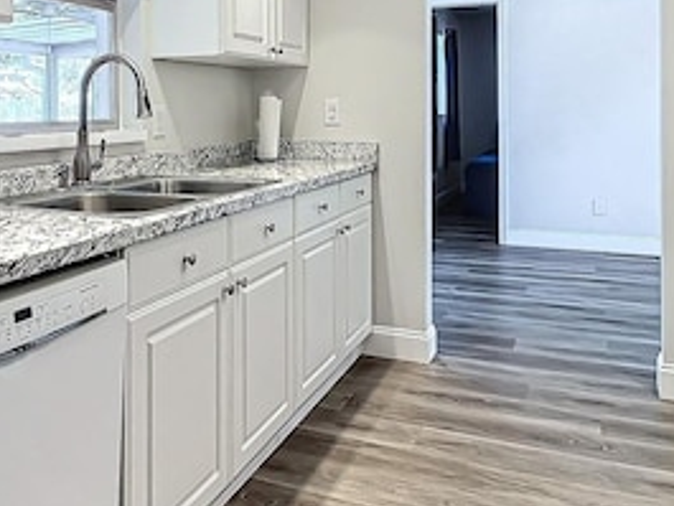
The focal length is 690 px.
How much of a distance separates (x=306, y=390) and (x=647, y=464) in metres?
1.15

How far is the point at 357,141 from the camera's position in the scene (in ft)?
11.0

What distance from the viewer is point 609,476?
249cm

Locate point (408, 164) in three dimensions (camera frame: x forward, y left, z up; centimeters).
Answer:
(331, -33, 45)

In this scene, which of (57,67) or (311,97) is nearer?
(57,67)

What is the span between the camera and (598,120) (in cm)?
556

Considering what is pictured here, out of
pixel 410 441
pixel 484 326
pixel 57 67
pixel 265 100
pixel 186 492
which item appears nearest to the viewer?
pixel 186 492

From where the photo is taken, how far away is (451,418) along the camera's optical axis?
286 cm

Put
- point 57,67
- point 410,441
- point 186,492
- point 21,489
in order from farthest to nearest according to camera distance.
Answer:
point 410,441, point 57,67, point 186,492, point 21,489

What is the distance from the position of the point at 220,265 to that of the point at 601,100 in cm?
450

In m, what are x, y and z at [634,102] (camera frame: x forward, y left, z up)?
(5.44, -2.27, 1.20)

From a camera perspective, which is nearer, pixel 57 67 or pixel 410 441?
pixel 57 67

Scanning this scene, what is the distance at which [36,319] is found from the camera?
1214 mm

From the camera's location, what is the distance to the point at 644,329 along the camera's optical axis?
394cm

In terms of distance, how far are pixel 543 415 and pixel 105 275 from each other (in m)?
2.03

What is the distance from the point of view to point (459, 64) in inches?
288

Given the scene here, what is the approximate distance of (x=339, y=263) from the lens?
2887 mm

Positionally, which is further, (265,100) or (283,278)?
(265,100)

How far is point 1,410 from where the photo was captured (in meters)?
1.19

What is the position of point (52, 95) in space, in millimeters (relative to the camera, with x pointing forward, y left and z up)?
(2241, 985, 544)

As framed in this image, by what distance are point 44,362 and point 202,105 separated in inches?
76.3

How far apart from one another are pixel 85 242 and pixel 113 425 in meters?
0.40

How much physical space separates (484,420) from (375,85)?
1.53 meters
